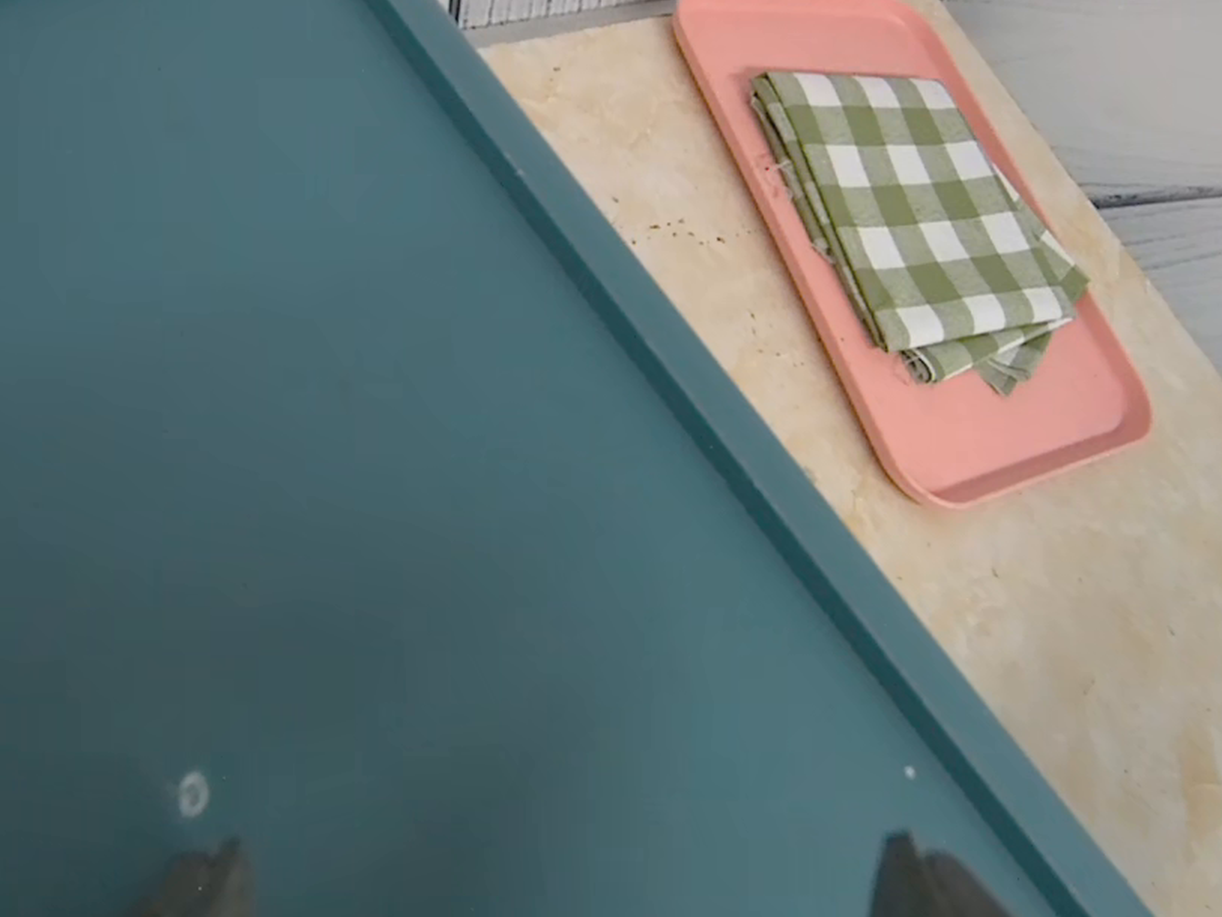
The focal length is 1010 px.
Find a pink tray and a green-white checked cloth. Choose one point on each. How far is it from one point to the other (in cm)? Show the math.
Pink tray: at (965, 442), depth: about 51.1 cm
Green-white checked cloth: at (955, 268), depth: about 55.1 cm
Difference across the image: about 8.5 cm
Depth difference = 55.1 - 51.1 = 4.0 cm
Total distance = sqrt(difference across the image^2 + depth difference^2) = sqrt(8.5^2 + 4.0^2) = 9.4 cm
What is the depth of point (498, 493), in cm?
13.0
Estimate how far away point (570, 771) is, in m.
0.114
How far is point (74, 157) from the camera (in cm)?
13.2
